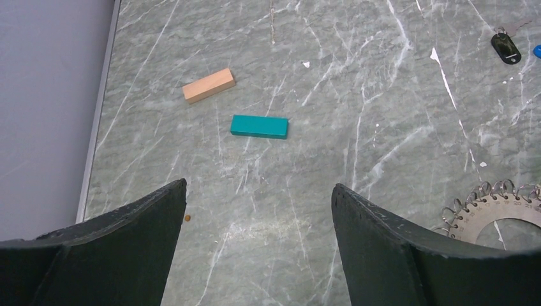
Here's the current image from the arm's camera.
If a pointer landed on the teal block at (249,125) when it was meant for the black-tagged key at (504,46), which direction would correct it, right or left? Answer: right
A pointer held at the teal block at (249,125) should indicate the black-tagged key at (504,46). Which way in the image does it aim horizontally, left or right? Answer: right
